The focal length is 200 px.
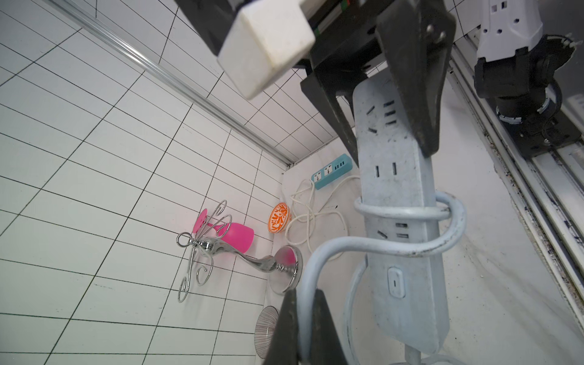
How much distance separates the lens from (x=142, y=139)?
588 mm

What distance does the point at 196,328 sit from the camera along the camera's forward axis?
1.804ft

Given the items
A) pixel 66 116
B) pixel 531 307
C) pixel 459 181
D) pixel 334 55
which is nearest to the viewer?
pixel 334 55

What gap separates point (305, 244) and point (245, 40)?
2.012 ft

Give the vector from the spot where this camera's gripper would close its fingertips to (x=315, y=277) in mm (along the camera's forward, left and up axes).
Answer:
(-10, -5, 14)

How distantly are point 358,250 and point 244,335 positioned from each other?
0.693 meters

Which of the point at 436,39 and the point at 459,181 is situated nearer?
the point at 436,39

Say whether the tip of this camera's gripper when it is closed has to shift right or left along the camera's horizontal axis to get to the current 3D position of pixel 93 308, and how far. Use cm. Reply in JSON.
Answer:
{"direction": "left", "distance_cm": 44.4}

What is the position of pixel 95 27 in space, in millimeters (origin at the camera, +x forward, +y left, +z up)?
(566, 569, 402)

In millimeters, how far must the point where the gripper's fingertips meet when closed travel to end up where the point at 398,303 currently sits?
89

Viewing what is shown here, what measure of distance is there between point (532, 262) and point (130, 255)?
31.04 inches

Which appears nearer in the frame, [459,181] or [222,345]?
[459,181]

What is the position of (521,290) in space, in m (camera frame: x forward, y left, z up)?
(0.300, -0.320, -0.147)

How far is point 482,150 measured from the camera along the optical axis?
1.356ft

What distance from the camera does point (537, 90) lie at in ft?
1.076

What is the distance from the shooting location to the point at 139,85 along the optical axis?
0.623 metres

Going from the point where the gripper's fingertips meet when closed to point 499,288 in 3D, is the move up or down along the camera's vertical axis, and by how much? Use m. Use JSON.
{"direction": "down", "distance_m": 0.101}

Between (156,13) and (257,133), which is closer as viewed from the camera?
(156,13)

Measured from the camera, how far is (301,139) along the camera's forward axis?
2.929ft

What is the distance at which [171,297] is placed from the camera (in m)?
0.533

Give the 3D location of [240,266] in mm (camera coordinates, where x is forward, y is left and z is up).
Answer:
(687, 206, -260)

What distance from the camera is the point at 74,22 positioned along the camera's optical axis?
1.809 feet

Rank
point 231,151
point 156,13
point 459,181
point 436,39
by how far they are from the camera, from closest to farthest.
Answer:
point 436,39
point 459,181
point 156,13
point 231,151

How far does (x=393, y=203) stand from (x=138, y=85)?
31.02 inches

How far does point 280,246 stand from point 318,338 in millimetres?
687

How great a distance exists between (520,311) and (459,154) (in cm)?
27.3

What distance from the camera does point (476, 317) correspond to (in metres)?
0.321
